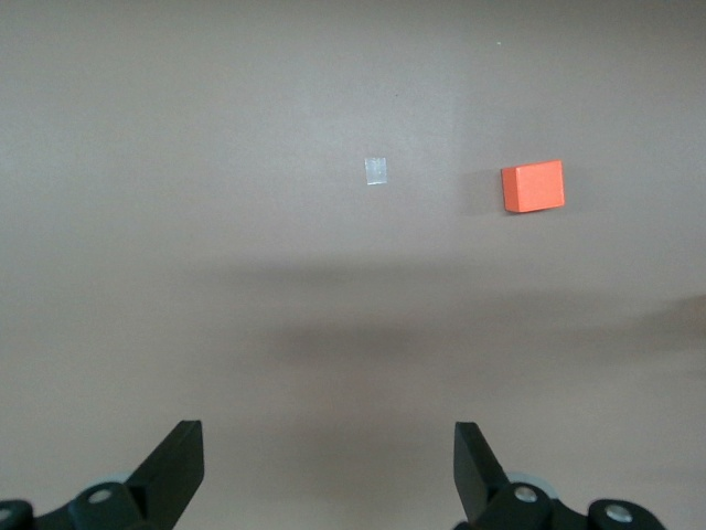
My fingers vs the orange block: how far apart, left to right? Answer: right by 201 millimeters
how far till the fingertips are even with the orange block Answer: 310 millimeters
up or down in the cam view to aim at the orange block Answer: up
